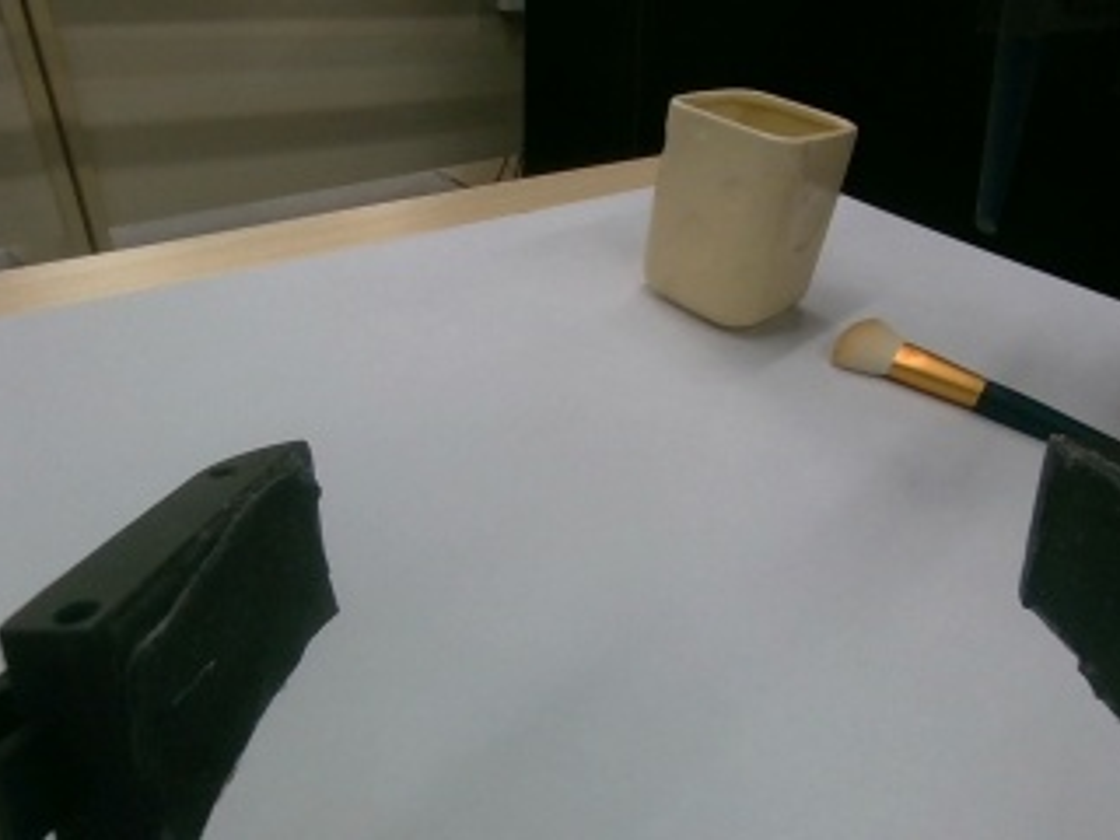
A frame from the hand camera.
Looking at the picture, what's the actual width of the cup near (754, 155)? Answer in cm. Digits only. 9.5
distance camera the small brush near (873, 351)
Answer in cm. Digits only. 39.8
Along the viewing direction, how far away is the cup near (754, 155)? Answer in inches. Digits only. 14.3
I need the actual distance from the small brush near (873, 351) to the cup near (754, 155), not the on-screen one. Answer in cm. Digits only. 12.0
